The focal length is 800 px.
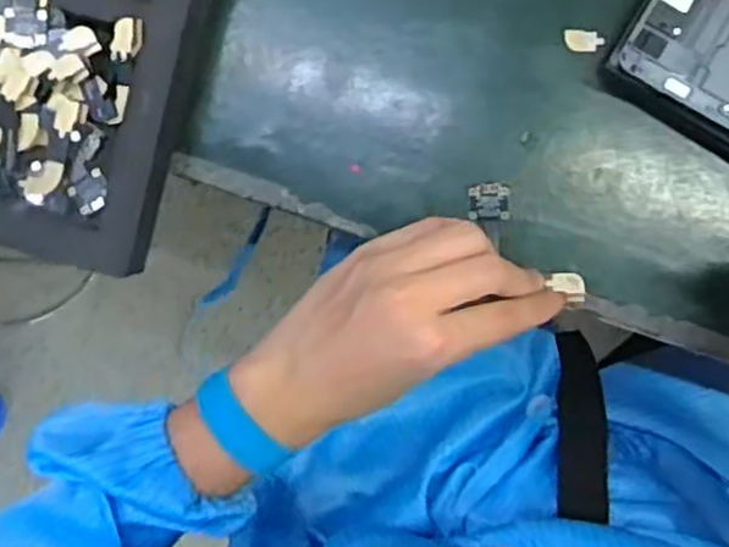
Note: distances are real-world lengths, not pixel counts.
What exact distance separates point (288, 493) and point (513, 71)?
1.057 ft

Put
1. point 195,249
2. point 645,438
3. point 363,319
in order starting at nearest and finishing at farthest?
1. point 363,319
2. point 645,438
3. point 195,249

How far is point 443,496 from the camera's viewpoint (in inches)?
19.08

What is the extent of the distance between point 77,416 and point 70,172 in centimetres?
12.7

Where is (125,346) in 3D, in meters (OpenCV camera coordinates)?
(-0.340, 0.103, 1.156)

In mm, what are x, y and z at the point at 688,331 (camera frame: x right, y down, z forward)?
(166, 30, 404)

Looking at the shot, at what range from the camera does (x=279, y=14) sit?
0.430 meters

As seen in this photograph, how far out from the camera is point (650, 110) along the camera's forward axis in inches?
15.61

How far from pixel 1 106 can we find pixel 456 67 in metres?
0.236

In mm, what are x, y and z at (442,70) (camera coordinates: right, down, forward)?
(42, -108, 423)

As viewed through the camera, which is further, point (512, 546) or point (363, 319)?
point (512, 546)

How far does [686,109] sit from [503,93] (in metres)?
0.091

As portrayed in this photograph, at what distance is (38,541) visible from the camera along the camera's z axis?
38.5 cm

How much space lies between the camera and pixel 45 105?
1.383 ft

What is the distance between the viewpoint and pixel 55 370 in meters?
1.178

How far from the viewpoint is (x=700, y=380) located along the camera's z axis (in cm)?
54.5

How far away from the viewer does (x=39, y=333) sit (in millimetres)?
1190

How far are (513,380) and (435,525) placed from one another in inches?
4.22

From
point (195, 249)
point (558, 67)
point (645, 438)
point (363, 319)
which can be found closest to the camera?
point (363, 319)

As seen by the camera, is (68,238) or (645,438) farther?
(645,438)

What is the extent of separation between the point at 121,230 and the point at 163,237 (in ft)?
2.375

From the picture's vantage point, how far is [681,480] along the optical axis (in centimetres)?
51.3

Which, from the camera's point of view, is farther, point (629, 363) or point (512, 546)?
point (629, 363)
